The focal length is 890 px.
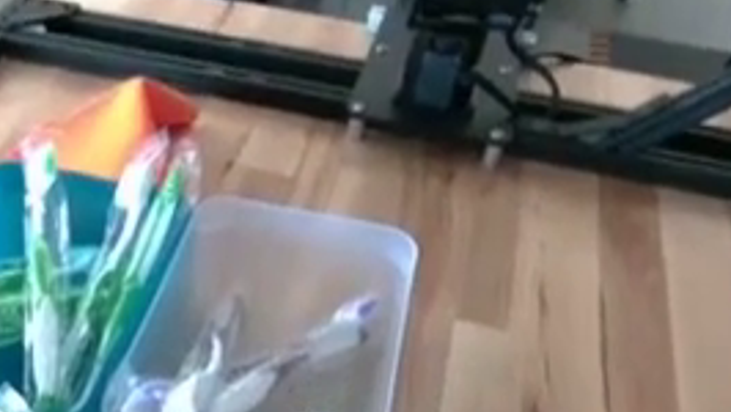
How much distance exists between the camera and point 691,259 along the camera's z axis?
64.3 centimetres

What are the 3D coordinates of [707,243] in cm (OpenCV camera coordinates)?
(23.7, 2.9, 66.1)

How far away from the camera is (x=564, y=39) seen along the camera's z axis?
2935mm

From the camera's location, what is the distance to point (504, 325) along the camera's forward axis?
1.833 feet

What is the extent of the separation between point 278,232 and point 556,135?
0.911 feet

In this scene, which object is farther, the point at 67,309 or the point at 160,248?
the point at 160,248

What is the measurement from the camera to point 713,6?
3.28m

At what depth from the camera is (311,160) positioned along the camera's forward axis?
68.0cm

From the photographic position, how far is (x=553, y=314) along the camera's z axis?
573 mm

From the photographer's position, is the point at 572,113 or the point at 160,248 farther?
the point at 572,113

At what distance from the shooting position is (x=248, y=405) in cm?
40.1

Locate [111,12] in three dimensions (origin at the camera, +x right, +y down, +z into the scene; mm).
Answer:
(-240, -181, 839)

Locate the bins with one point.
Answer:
(180, 339)

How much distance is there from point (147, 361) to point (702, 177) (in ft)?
1.54

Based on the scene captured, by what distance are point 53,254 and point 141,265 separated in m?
0.05

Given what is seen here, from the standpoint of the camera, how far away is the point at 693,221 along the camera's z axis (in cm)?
68.2

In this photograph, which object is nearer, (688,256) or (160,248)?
(160,248)

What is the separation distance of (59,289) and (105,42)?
39.3 centimetres
